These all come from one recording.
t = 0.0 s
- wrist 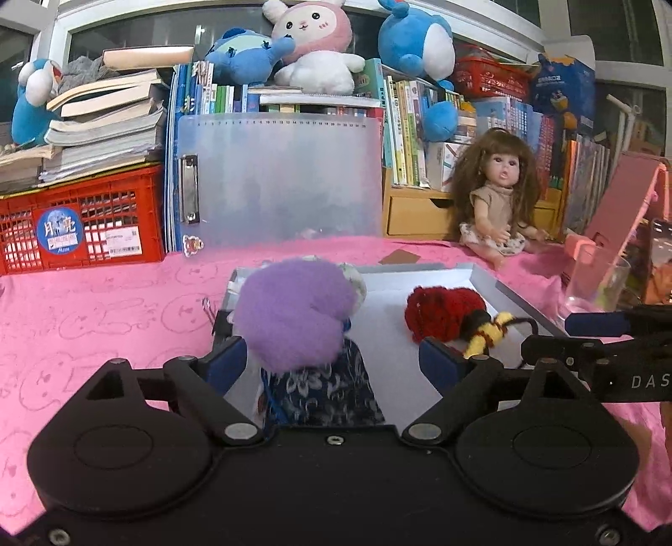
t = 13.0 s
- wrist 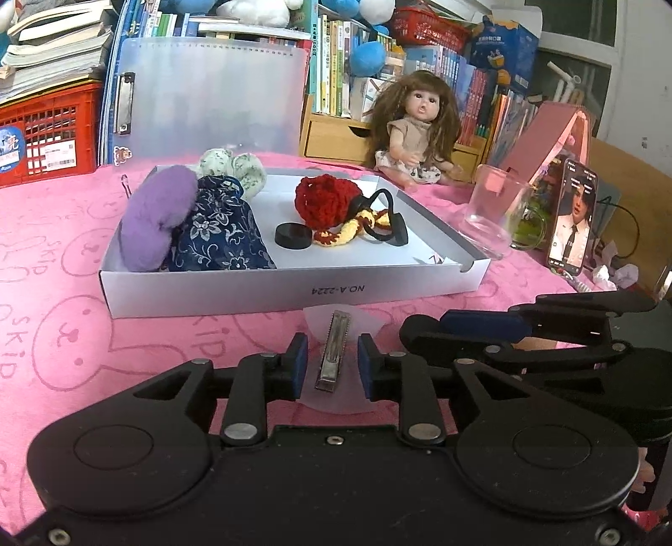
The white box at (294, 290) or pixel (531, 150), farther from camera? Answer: pixel (531, 150)
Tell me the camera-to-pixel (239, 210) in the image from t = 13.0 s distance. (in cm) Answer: 21.7 cm
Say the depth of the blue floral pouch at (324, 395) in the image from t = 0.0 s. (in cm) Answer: 17.6 cm
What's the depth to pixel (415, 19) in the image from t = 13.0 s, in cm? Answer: 55.0 cm
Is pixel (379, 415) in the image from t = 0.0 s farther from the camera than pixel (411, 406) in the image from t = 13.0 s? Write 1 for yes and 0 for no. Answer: 1
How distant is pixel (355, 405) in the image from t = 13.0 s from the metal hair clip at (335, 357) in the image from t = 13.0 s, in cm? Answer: 2.8 cm
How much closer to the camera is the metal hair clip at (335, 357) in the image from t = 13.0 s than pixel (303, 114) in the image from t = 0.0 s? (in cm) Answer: 29.3 cm
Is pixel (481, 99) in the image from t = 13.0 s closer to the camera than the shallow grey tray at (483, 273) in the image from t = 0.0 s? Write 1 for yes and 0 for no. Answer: 0
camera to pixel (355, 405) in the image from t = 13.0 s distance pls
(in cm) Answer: 15.0 cm
